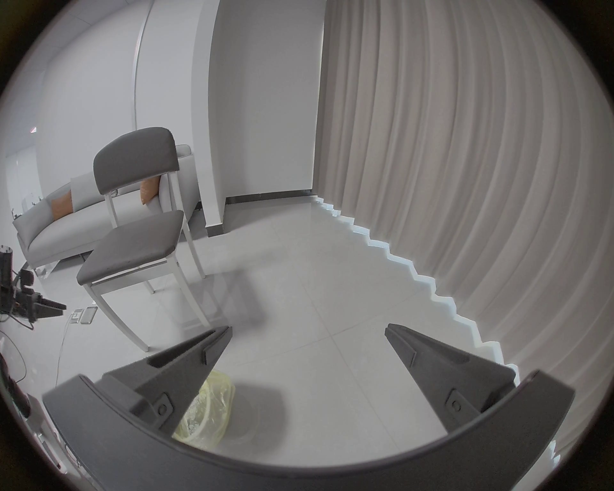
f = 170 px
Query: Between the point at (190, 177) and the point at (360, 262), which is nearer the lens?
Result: point at (360, 262)
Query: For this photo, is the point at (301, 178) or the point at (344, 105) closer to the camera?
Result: point at (344, 105)
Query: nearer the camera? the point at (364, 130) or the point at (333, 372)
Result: point at (333, 372)
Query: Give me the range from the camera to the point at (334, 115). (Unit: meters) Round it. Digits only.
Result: 1.4
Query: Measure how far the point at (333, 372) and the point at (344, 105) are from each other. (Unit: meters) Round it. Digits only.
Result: 1.9
